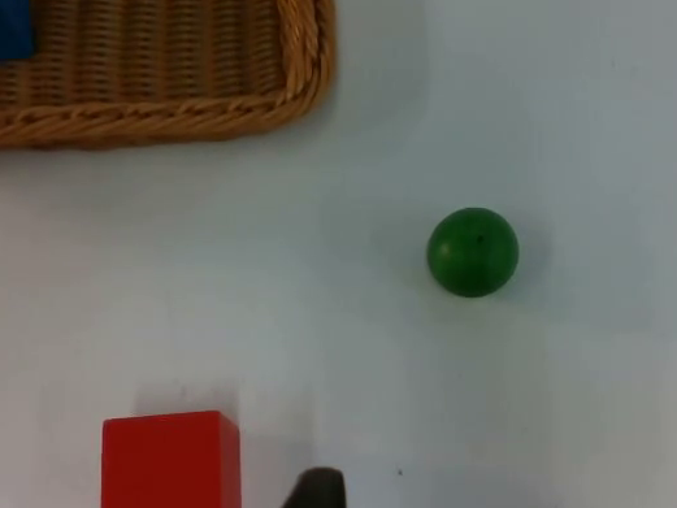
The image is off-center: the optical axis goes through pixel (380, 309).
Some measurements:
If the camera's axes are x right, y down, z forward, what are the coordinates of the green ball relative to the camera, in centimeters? [4.4, -3.0, 37.4]
